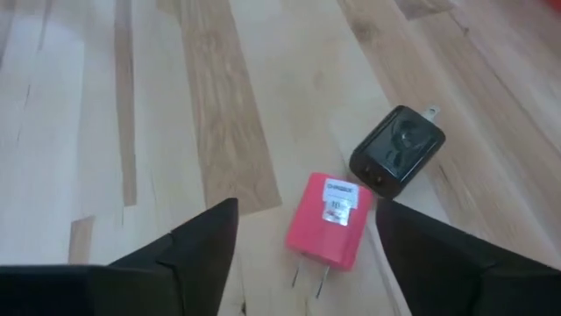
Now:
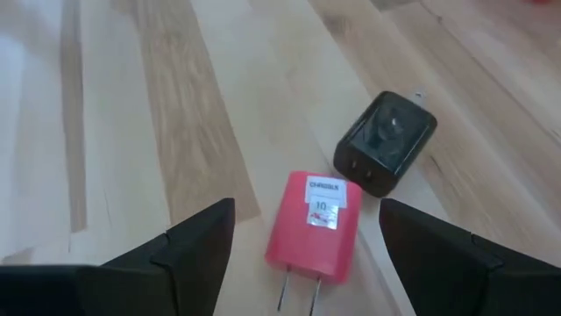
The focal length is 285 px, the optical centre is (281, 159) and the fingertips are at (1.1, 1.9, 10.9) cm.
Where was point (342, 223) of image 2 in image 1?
[352, 221]
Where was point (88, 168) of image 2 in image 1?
[137, 153]
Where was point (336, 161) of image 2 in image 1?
[351, 164]
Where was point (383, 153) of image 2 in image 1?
[392, 162]
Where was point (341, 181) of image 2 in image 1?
[354, 185]
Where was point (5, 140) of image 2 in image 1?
[70, 122]
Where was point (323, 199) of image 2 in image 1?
[337, 199]
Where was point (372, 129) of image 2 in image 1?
[384, 140]
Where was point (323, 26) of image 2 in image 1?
[350, 32]
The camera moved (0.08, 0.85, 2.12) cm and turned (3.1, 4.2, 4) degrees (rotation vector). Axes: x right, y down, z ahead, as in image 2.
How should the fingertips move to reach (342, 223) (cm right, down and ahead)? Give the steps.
In image 1: (352, 221)
Lens distortion: small
Without the rotation = (352, 221) rotated by (-3.1, -4.2, -4) degrees = (336, 232)
Disparity in y = 232 − 223 = 9 px, too small to triangulate
Depth ≈ 11.1 cm
Right of the camera = (x − centre x) × depth / focal length = (342 − 281) × 11.1 / 285 = 2.4 cm
Down from the camera = (y − centre y) × depth / focal length = (223 − 159) × 11.1 / 285 = 2.5 cm
Offset = (right, down, depth) − fingertips = (2.4, 2.5, 11.1) − (1.1, 1.9, 10.9) = (1.3, 0.6, 0.2) cm
Would the fingertips close on that exact spot? yes
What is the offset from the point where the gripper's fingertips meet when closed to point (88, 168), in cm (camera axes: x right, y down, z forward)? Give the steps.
In image 1: (137, 153)
Lens distortion: small
Without the rotation = (137, 153) rotated by (-3.1, -4.2, -4) degrees = (110, 180)
Disparity in x = 110 − 88 = 22 px
Pixels from centre = 110 − 281 = -171 px
Depth = (focal length × move right − pixels from centre × move ahead) / disparity = (285 × 0.08 − (-171) × 2.12) / 22 = (22.8 − (-362.52)) / 22 = 385.32 / 22 = 17.5 cm
Right of the camera ≈ -12.0 cm
Down from the camera ≈ 0.6 cm
Offset = (right, down, depth) − fingertips = (-12.0, 0.6, 17.5) − (1.1, 1.9, 10.9) = (-13.1, -1.3, 6.6) cm
Would the fingertips close on that exact spot? no
